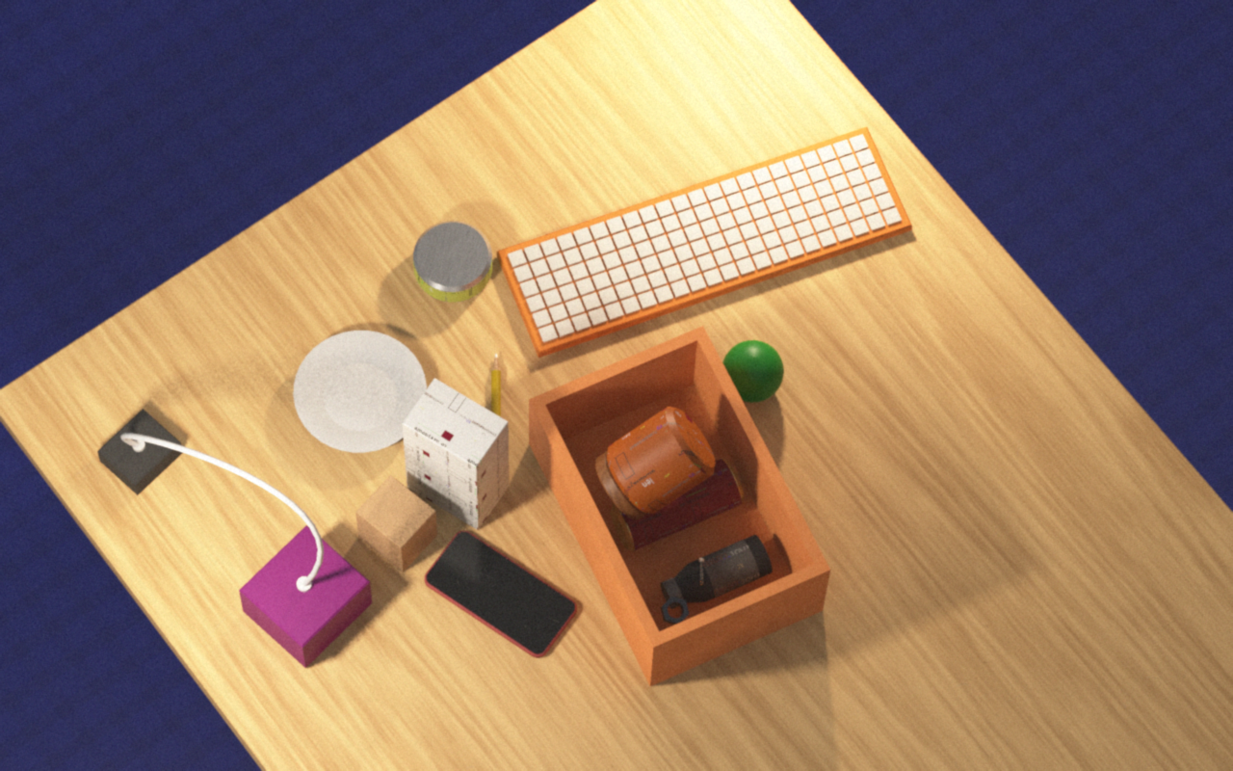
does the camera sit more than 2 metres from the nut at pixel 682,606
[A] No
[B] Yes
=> B
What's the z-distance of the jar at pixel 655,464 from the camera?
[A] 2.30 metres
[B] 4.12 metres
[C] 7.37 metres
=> B
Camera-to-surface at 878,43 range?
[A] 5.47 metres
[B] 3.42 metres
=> A
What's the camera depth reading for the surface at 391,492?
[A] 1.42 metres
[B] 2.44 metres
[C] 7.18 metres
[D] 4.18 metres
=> D
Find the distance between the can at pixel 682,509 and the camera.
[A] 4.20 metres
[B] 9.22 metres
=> A
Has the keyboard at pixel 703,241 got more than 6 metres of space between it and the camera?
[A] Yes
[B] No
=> B
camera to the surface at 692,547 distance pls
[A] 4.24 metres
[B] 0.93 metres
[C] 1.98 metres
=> A
